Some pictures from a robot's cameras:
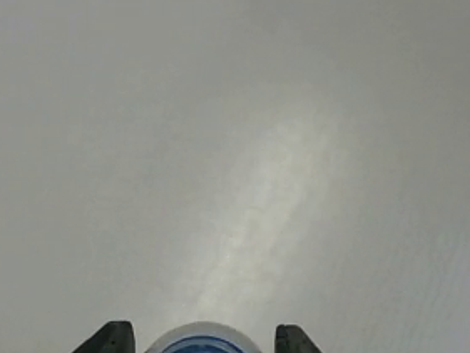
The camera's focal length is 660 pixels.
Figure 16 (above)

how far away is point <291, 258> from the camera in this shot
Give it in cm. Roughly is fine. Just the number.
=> 32
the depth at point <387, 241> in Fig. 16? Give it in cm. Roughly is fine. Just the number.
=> 33
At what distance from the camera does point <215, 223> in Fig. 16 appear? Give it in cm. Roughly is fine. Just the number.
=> 33
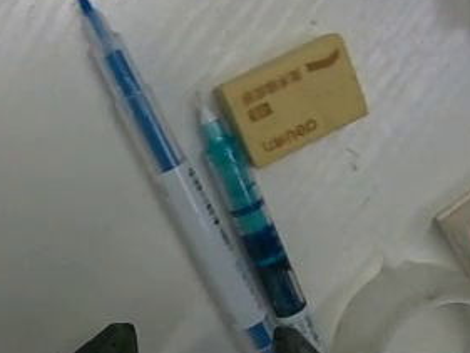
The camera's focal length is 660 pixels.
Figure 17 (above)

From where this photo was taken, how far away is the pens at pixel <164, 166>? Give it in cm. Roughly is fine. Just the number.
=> 16
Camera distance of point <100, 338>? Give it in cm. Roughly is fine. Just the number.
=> 13
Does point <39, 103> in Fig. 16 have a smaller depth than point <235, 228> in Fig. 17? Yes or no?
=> no
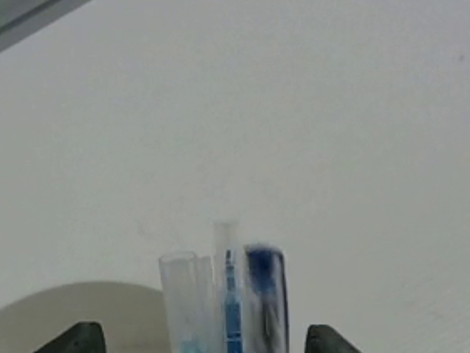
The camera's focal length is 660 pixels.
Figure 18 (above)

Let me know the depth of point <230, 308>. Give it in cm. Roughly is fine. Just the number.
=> 18
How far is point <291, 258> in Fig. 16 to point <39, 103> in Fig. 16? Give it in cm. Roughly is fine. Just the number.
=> 15
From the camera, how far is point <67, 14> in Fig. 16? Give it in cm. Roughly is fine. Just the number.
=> 36
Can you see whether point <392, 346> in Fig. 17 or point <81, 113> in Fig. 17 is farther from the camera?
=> point <392, 346> in Fig. 17
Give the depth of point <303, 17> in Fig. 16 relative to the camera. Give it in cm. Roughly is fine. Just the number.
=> 37
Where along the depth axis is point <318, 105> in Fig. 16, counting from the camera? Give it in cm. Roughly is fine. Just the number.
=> 35
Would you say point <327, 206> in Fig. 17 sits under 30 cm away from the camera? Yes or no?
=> yes
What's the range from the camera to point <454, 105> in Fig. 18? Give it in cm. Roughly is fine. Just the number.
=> 34
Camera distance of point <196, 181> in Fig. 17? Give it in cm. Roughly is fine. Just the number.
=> 17
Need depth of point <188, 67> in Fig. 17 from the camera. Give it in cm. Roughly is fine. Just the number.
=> 17
